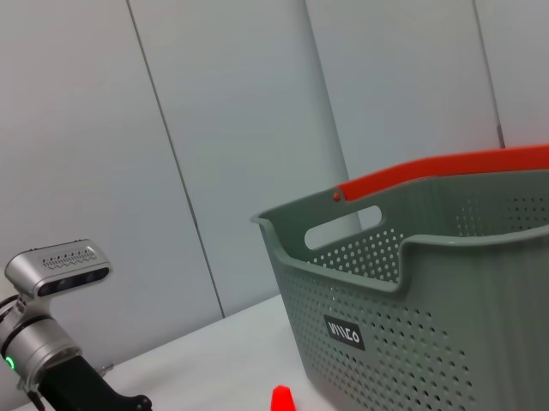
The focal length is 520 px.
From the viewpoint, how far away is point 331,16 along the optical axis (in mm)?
836

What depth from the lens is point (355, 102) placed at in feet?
2.768

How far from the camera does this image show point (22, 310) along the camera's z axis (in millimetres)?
532

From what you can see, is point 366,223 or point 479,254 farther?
point 366,223

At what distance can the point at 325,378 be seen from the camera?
0.508 meters

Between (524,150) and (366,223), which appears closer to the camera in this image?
(524,150)

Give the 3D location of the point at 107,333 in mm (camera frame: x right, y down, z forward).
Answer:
(-274, 202, 832)

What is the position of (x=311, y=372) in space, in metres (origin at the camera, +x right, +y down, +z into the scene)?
(0.033, 0.173, 0.542)

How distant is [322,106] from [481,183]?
1.405 feet

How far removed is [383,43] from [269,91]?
9.62 inches

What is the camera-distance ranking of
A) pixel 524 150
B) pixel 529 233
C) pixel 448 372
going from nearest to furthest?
pixel 529 233, pixel 448 372, pixel 524 150

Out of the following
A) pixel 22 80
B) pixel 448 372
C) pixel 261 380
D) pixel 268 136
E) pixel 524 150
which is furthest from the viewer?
pixel 268 136

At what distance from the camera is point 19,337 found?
517mm

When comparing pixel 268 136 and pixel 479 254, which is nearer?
pixel 479 254

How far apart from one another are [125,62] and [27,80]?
5.66 inches

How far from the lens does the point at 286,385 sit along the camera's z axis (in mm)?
590

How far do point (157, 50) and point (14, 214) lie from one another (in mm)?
333

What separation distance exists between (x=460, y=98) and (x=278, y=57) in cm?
38.7

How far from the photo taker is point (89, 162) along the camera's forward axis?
0.805m

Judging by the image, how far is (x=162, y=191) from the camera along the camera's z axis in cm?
85.2

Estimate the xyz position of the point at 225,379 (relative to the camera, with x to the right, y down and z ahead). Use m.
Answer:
(-0.068, 0.216, 0.650)

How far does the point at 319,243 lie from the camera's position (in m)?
0.966

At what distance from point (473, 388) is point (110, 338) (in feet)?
2.157
